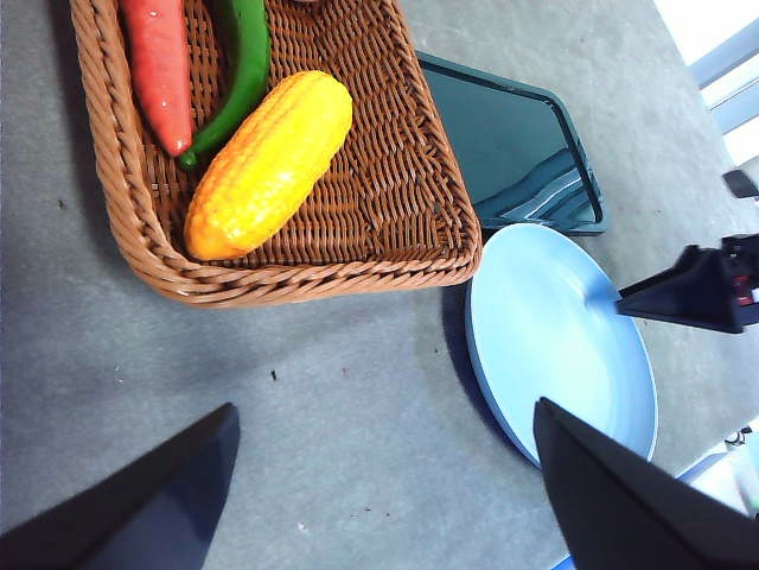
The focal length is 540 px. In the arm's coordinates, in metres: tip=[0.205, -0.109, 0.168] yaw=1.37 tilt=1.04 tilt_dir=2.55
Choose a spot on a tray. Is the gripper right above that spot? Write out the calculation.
Tray: at (509, 143)
Going straight down, the gripper lands at: (197, 516)
Offset right in the image ≈ 0.221 m
Offset up in the image ≈ 0.341 m
Image right, in the arm's axes = (cos(yaw), sin(yaw)) = (cos(1.37), sin(1.37)) = (0.199, 0.980)
Image up, in the arm's axes = (-sin(yaw), cos(yaw)) = (-0.980, 0.199)
Move = offset right * image right + offset up * image up = 0.221 * (0.199, 0.980) + 0.341 * (-0.980, 0.199) = (-0.290, 0.284) m
New position = tip + move = (0.205, -0.109) + (-0.290, 0.284) = (-0.085, 0.175) m
Length of the move = sqrt((-0.290)^2 + 0.284^2) = 0.406 m
Lined up (within 0.02 m)? 0.406 >= 0.02, so no
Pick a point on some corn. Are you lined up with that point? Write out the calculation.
Corn: at (268, 164)
Going straight down, the gripper lands at: (197, 516)
Offset right in the image ≈ -0.013 m (measured parallel to the ground, though from here the point appears right of the landing spot)
Offset up in the image ≈ 0.144 m
Image right, in the arm's axes = (cos(yaw), sin(yaw)) = (cos(1.37), sin(1.37)) = (0.199, 0.980)
Image up, in the arm's axes = (-sin(yaw), cos(yaw)) = (-0.980, 0.199)
Move = offset right * image right + offset up * image up = -0.013 * (0.199, 0.980) + 0.144 * (-0.980, 0.199) = (-0.144, 0.016) m
New position = tip + move = (0.205, -0.109) + (-0.144, 0.016) = (0.061, -0.093) m
Length of the move = sqrt((-0.144)^2 + 0.016^2) = 0.145 m
Lined up (within 0.02 m)? 0.145 >= 0.02, so no
